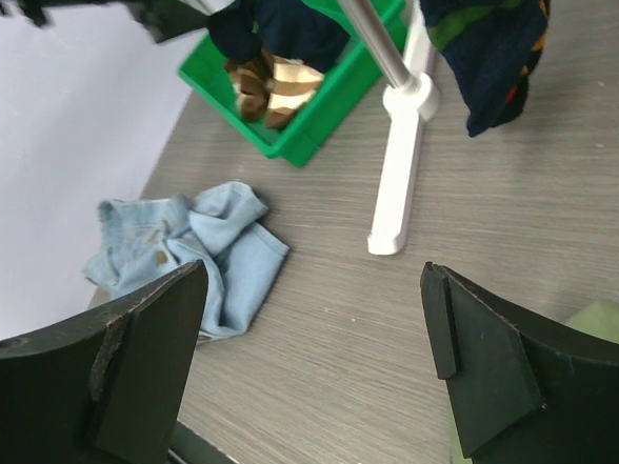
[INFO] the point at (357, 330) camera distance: 0.400 metres.
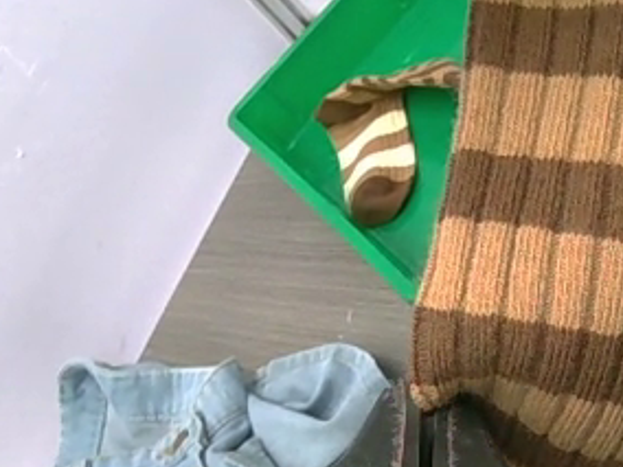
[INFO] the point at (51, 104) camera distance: 0.838 metres.
